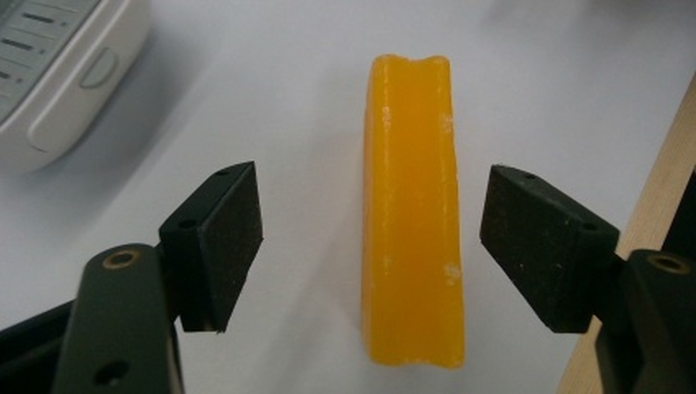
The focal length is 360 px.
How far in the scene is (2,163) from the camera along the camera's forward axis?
141 mm

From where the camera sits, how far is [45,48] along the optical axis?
164 mm

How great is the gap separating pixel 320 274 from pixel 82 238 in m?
0.120

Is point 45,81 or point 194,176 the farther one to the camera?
point 194,176

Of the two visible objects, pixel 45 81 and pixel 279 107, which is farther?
pixel 279 107

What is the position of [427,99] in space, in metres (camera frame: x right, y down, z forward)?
(0.028, -0.035, 0.127)

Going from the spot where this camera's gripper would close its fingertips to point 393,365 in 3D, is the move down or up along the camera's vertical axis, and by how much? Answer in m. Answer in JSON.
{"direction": "down", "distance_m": 0.055}

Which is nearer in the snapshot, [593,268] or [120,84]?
[593,268]

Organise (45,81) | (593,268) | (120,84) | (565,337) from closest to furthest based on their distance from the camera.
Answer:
(593,268) → (45,81) → (565,337) → (120,84)

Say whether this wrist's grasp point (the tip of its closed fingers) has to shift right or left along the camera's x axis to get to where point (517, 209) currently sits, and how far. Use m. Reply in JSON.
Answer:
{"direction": "right", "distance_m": 0.039}

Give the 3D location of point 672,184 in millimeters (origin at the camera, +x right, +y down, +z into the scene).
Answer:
(180, -7, 196)

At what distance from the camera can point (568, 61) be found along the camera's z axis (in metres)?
0.213

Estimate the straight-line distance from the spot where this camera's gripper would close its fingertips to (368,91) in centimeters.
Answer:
5.0

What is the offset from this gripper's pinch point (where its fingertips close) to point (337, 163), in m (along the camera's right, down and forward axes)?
(-0.011, -0.013, 0.083)

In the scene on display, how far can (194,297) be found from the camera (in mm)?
77

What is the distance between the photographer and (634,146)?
201mm

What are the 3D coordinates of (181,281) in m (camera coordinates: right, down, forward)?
(-0.035, 0.018, 0.075)

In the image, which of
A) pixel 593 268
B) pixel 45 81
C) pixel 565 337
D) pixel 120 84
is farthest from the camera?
pixel 120 84

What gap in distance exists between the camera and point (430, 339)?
10.7 centimetres

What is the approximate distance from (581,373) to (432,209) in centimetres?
12.7

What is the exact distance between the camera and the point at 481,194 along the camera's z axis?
190 mm

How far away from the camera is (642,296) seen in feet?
0.202

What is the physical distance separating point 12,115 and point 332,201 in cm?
13.3

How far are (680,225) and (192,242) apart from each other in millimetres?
248

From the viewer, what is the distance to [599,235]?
0.072 meters

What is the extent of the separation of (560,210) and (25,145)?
0.188 meters

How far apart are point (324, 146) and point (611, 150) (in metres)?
0.162
